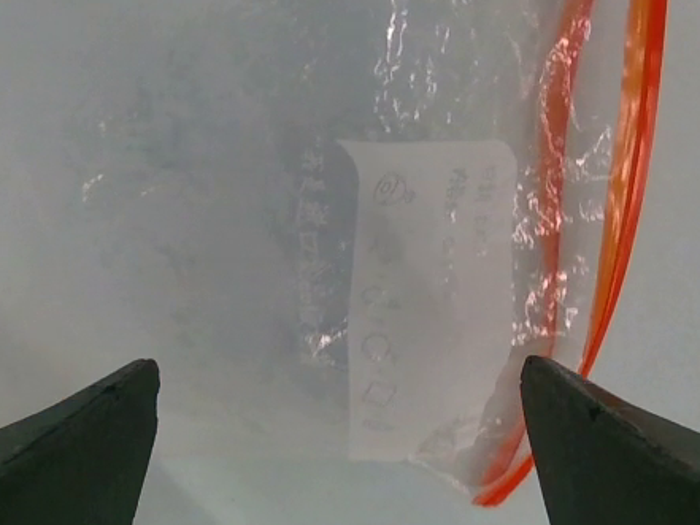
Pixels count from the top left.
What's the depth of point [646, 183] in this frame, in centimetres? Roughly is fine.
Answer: 21 cm
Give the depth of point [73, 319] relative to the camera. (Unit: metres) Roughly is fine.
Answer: 0.25 m
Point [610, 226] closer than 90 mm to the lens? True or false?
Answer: False
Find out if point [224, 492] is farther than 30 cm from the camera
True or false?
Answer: False
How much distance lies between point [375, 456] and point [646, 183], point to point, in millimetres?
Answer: 138 mm
